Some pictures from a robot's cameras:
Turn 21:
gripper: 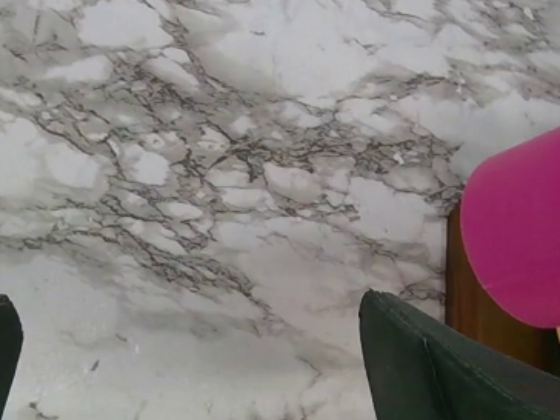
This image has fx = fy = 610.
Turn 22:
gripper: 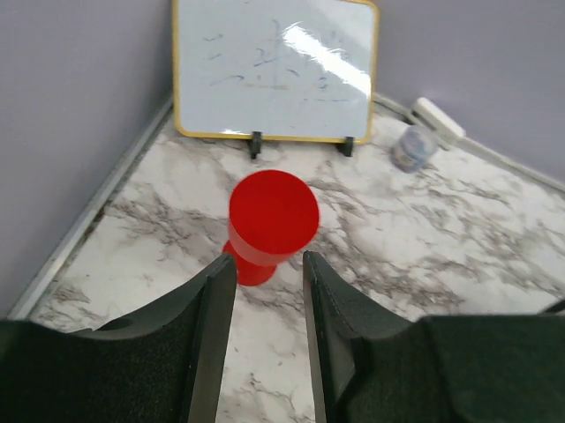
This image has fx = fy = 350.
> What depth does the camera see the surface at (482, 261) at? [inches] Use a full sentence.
Judging by eye, the surface at (482, 261) is 21.5 inches from the camera.
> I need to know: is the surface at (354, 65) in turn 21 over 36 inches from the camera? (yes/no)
no
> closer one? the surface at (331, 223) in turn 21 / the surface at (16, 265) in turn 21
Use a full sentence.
Out of the surface at (331, 223) in turn 21 and the surface at (16, 265) in turn 21, closest to the camera is the surface at (16, 265) in turn 21.
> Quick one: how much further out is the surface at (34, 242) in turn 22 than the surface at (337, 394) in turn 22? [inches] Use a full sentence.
The difference in camera distance, the surface at (34, 242) in turn 22 minus the surface at (337, 394) in turn 22, is 12.3 inches.
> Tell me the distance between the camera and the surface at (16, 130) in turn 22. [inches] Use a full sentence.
The range from the camera to the surface at (16, 130) in turn 22 is 11.6 inches.
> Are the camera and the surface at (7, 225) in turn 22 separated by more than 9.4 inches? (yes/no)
yes
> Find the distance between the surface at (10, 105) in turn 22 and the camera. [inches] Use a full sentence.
The surface at (10, 105) in turn 22 has a depth from the camera of 11.0 inches.
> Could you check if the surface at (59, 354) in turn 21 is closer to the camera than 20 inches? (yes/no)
yes
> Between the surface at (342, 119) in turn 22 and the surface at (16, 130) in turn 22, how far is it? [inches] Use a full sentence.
The straight-line distance between the surface at (16, 130) in turn 22 and the surface at (342, 119) in turn 22 is 16.1 inches.
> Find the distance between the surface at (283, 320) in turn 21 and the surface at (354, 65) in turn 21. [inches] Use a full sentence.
Measured point to point, the surface at (283, 320) in turn 21 and the surface at (354, 65) in turn 21 are 7.6 inches apart.
